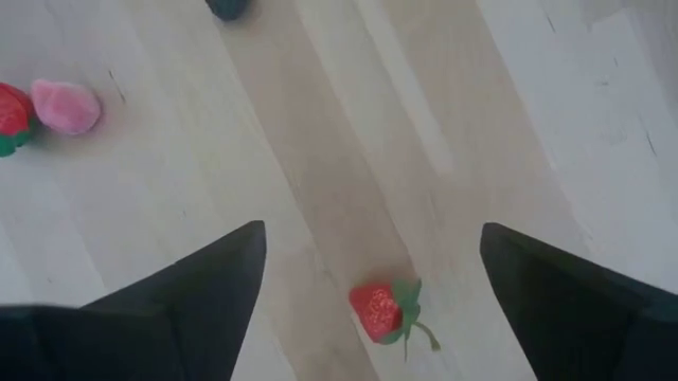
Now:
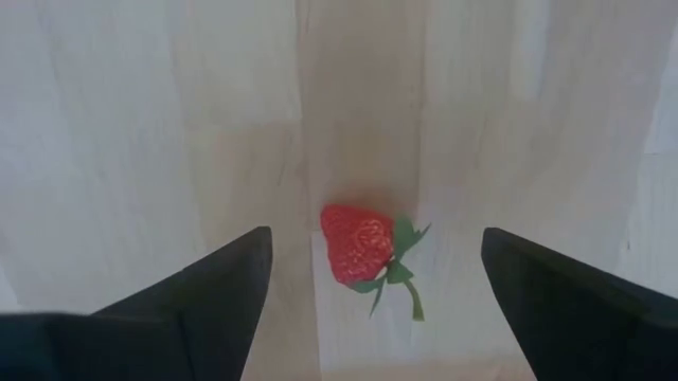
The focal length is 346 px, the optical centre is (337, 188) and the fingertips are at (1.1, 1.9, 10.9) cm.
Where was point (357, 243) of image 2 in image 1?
[372, 309]
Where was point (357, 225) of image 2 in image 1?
[370, 297]
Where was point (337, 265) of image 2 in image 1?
[368, 329]
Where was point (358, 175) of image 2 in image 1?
[363, 262]
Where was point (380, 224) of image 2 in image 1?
[383, 291]
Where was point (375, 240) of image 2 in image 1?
[382, 303]
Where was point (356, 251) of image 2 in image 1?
[373, 315]
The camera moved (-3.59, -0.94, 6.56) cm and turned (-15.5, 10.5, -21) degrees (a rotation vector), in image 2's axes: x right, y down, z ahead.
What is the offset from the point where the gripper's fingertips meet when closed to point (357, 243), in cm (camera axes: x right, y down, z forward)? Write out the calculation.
Same point in image 1: (372, 309)
Lens distortion: small
With the camera's turn undone = (372, 309) rotated by (15.5, -10.5, 21) degrees = (282, 206)
Parallax in x = 282 - 357 = -75 px
Pixels from centre = 282 - 337 = -55 px
Depth = (focal length * move right - pixels from centre * move ahead) / parallax = (346 * (-3.59) - (-55) * 6.56) / (-75) = (-1242.14 - (-360.8)) / (-75) = -881.34 / (-75) = 11.8 cm
Right of the camera = (x - centre x) * depth / focal length = (357 - 337) * 11.8 / 346 = 0.7 cm
Down from the camera = (y - centre y) * depth / focal length = (243 - 188) * 11.8 / 346 = 1.9 cm
From the fingertips = (right, down, depth) - fingertips = (0.7, 1.9, 11.8) - (1.1, 1.9, 10.9) = (-0.4, 0.0, 0.9) cm
Between the fingers? maybe
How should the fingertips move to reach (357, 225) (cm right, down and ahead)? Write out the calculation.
Same point in image 1: (370, 297)
Lens distortion: small
With the camera's turn undone = (370, 297) rotated by (15.5, -10.5, 21) degrees = (284, 195)
Parallax in x = 284 - 357 = -73 px
Pixels from centre = 284 - 337 = -53 px
Depth = (focal length * move right - pixels from centre * move ahead) / parallax = (346 * (-3.59) - (-53) * 6.56) / (-73) = (-1242.14 - (-347.68)) / (-73) = -894.46 / (-73) = 12.3 cm
Right of the camera = (x - centre x) * depth / focal length = (357 - 337) * 12.3 / 346 = 0.7 cm
Down from the camera = (y - centre y) * depth / focal length = (225 - 188) * 12.3 / 346 = 1.3 cm
From the fingertips = (right, down, depth) - fingertips = (0.7, 1.3, 12.3) - (1.1, 1.9, 10.9) = (-0.4, -0.6, 1.4) cm
Between the fingers? maybe
